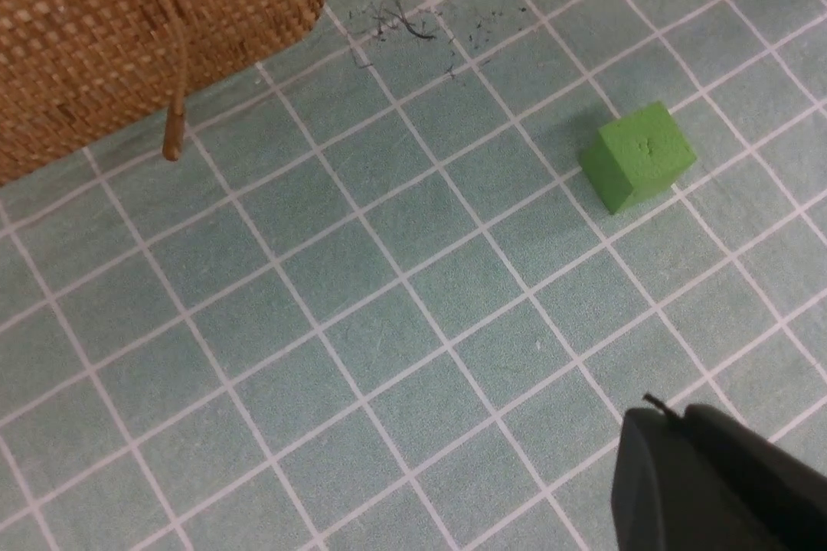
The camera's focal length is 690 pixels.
the small green block at x=639, y=158 span across ... 4.9 cm
Euclidean distance the small green block at x=639, y=158 to the wicker basket at x=40, y=73 ... 26.3 cm
the small green block at x=639, y=158 depth estimate ... 32.9 cm
